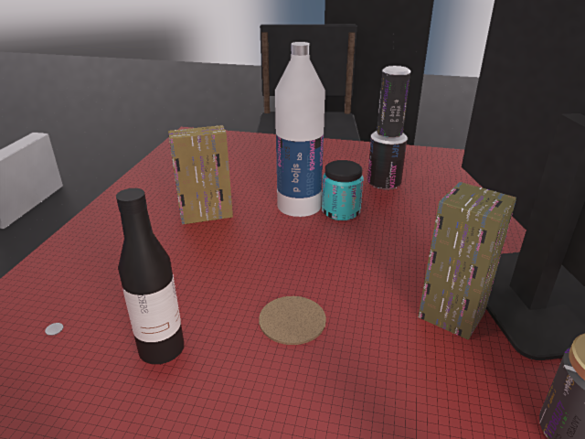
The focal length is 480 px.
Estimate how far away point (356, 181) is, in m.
0.872
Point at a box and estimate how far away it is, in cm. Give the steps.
Location: (201, 173)
Edge pixels: (196, 128), (209, 220)
Apparent size = √((209 − 196)² + (220 − 128)²) = 93 px
Physical size ≈ 17.6 cm
Distance from the camera = focal length × physical size ÷ apparent size = 480 × 17.6 ÷ 93 = 90.8 cm
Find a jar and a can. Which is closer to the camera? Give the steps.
Jar: at (342, 189), depth ≈ 86.8 cm
Can: at (386, 161), depth ≈ 97.9 cm
Comparison: 86.8 < 97.9
Closer to the camera: jar
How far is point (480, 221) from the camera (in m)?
0.561
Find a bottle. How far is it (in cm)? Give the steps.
Location: (299, 135)
Edge pixels: (300, 42), (300, 216)
Apparent size = 216 − 42 = 174 px
Physical size ≈ 31.5 cm
Distance from the camera = focal length × physical size ÷ apparent size = 480 × 31.5 ÷ 174 = 86.9 cm
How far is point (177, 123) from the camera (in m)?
3.467
